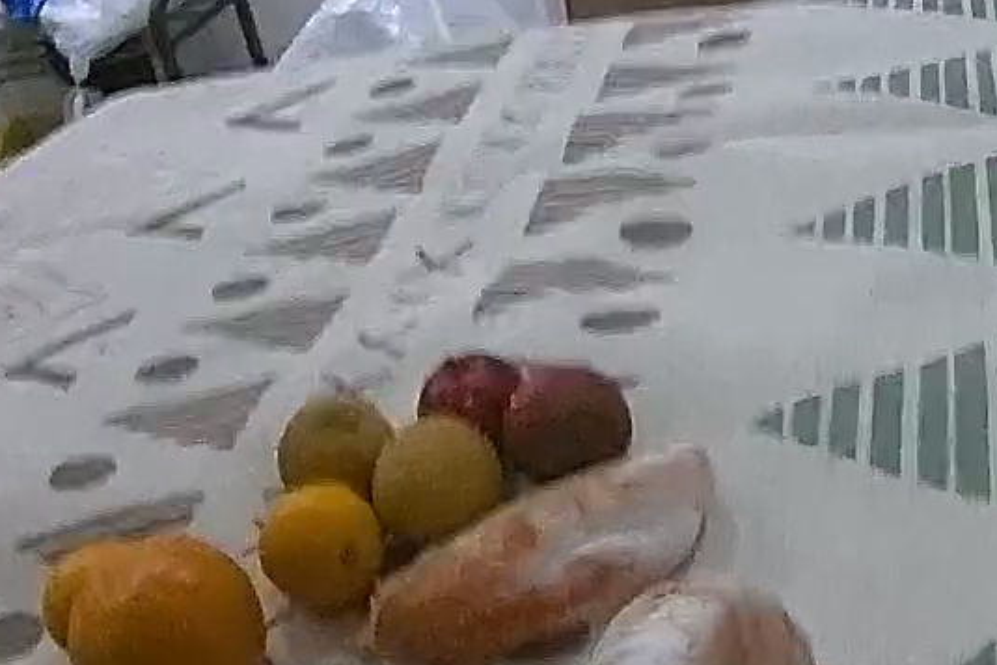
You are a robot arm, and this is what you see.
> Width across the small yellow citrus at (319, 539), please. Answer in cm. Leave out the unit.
2.4
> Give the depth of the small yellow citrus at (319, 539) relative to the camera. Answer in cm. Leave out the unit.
26.3
